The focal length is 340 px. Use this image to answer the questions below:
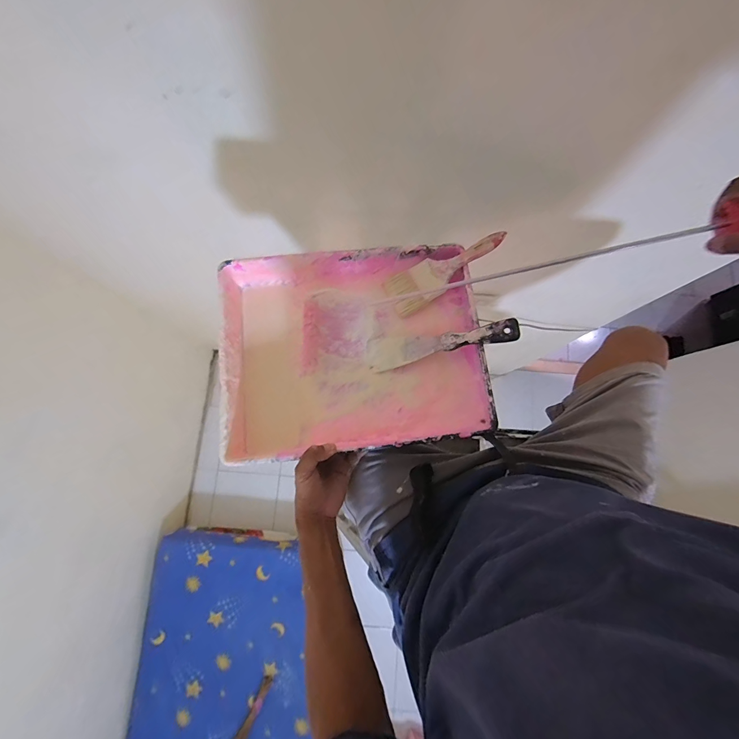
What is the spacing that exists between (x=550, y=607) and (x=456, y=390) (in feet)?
0.910

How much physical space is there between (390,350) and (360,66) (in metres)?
0.597

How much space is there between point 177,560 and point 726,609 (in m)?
2.287

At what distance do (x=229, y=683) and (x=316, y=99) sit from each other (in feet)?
8.342

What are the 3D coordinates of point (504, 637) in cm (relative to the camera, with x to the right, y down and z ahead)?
(9.0, 17.9, 22.9)

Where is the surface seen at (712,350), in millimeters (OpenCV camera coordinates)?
(1796, -99, 1797)

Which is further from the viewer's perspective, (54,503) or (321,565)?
(54,503)

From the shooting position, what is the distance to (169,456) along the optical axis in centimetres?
205.0

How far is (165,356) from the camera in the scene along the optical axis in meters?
1.913

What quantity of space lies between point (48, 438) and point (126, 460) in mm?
405

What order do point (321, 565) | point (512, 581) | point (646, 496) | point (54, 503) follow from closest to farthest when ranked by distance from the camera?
point (512, 581) → point (321, 565) → point (646, 496) → point (54, 503)

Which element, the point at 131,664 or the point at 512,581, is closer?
the point at 512,581

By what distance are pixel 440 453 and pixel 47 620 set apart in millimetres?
1843

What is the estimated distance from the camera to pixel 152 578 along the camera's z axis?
1.915 metres

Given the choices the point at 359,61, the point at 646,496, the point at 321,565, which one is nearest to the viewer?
the point at 321,565

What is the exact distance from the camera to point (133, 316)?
176.0 cm

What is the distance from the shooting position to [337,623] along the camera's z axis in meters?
0.368

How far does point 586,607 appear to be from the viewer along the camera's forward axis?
0.230 metres

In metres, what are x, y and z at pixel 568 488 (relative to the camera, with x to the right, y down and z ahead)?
(0.216, 0.130, 0.373)

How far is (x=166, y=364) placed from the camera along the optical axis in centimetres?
192.8

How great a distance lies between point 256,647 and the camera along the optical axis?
1847 millimetres

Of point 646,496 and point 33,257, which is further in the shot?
point 33,257

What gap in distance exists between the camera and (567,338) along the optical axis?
2365 millimetres
